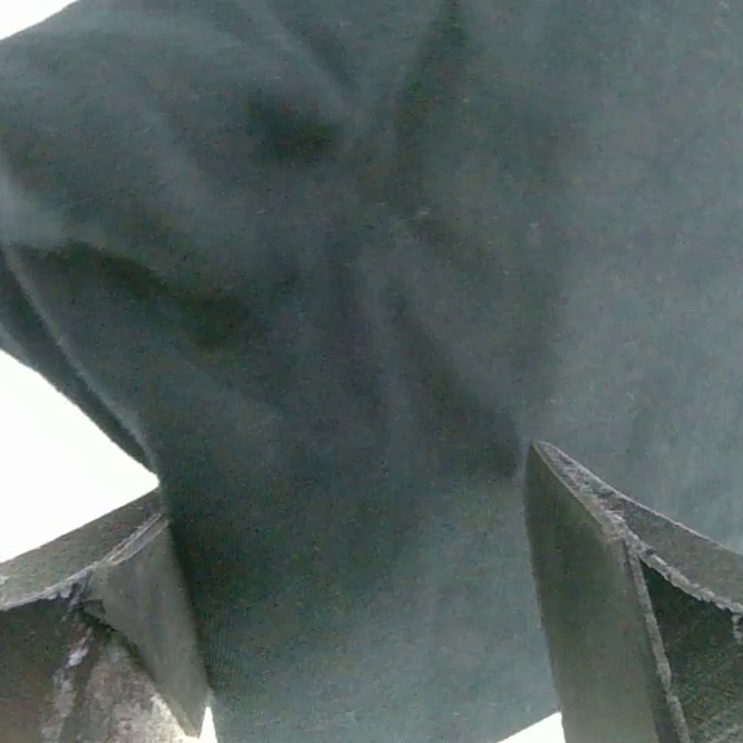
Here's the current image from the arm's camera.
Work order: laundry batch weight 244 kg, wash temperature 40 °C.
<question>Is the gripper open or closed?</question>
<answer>It is open.</answer>
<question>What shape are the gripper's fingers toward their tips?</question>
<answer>They taper to narrow points, with curved upper edges.</answer>
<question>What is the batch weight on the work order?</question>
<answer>244 kg</answer>
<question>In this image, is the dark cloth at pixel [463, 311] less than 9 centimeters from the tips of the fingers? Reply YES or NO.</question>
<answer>YES</answer>
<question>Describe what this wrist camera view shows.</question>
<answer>A dark grey-green piece of fabric with soft folds and creases fills most of the view. Two worn grey gripper fingers reach in from the lower left and lower right corners. The background showing around the fabric is bright white.</answer>
